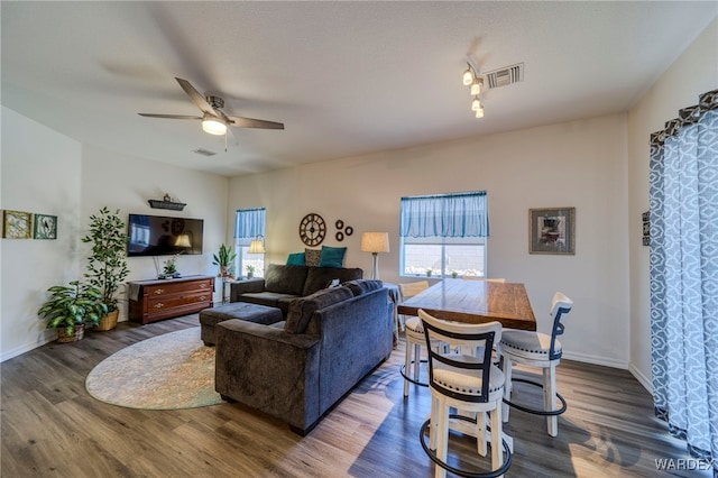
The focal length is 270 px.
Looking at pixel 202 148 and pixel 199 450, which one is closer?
pixel 199 450

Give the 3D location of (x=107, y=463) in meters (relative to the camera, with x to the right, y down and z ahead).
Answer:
(-1.61, 1.44, 1.70)

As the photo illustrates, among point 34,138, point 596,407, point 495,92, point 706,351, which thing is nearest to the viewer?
point 706,351

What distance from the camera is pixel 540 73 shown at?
246cm

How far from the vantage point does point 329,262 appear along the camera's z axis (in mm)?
4895

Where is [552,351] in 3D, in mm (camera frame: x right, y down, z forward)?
(1370, 798, 1884)

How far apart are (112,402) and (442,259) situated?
13.6ft

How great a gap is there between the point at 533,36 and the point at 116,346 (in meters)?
5.66

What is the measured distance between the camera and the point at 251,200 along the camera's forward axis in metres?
6.21

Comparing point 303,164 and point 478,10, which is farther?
point 303,164

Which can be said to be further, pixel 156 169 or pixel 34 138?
pixel 156 169

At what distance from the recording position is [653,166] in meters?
2.23

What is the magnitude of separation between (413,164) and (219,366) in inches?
149

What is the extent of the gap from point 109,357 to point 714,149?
19.1ft

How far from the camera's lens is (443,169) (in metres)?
4.16

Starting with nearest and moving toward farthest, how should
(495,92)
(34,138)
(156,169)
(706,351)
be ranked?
(706,351)
(495,92)
(34,138)
(156,169)

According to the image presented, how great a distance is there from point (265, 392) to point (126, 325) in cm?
390

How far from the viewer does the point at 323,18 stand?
1853 millimetres

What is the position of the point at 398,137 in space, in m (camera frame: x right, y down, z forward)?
(0.60, -1.52, 3.99)

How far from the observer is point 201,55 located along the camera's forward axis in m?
2.24

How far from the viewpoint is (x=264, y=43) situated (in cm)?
209

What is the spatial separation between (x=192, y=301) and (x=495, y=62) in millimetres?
5900

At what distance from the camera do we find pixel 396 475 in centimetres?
164
